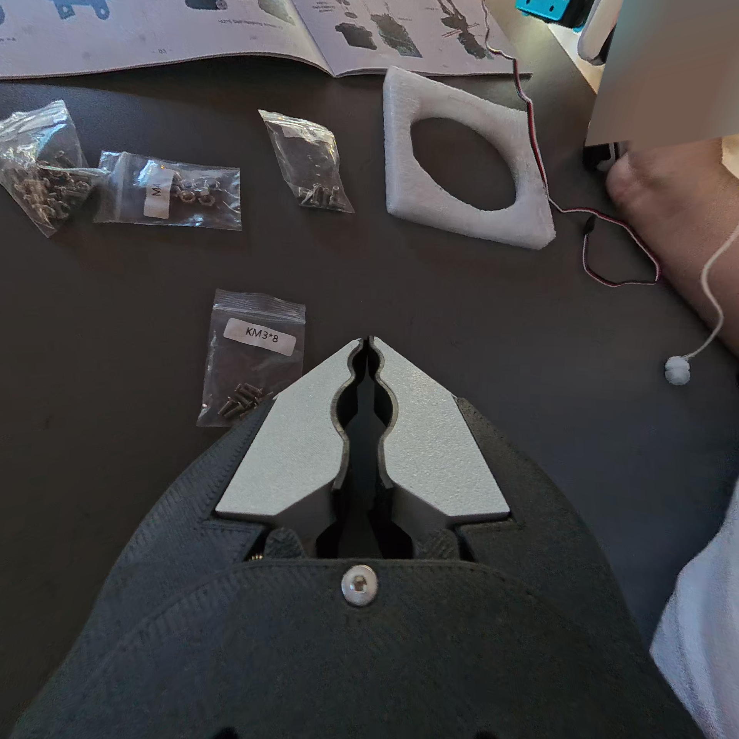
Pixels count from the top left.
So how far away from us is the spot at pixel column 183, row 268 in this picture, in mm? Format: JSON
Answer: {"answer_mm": 141}
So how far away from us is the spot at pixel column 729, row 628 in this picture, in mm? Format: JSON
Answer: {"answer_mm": 160}
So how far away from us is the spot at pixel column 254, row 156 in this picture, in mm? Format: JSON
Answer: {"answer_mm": 171}
